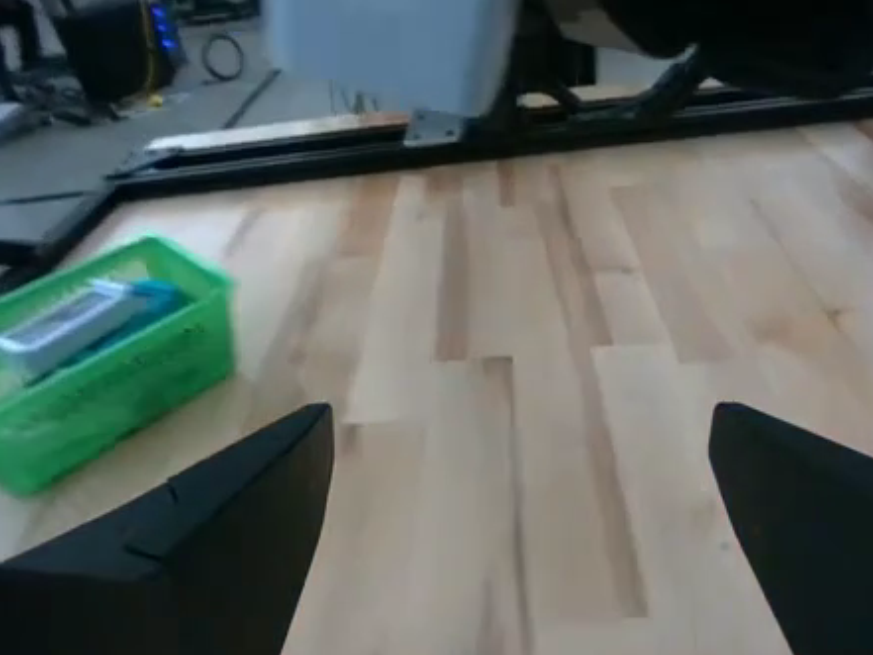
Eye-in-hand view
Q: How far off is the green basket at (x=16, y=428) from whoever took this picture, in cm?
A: approx. 29.3 centimetres
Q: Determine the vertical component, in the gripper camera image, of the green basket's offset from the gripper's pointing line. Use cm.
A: down: 9.4 centimetres
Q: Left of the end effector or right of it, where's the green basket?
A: left
